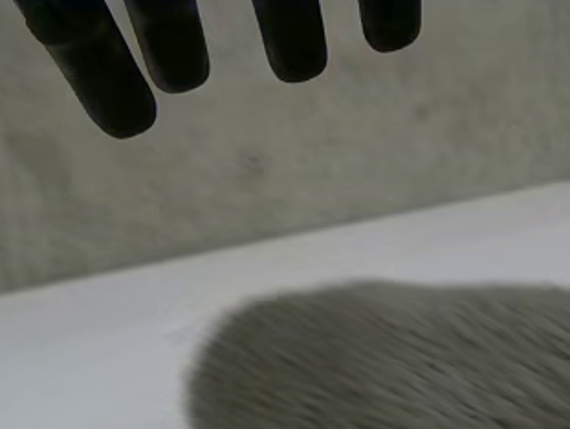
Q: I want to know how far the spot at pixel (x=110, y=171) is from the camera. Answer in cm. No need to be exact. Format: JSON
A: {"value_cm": 63}
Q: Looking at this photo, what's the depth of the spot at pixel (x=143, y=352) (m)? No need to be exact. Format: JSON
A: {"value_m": 0.46}
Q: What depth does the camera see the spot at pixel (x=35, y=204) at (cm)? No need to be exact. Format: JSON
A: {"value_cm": 61}
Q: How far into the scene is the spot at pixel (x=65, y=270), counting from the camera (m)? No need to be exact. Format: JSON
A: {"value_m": 0.62}
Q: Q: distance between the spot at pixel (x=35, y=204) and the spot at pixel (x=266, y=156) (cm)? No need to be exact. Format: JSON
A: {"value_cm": 20}
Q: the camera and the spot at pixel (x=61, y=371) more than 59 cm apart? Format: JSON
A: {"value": false}
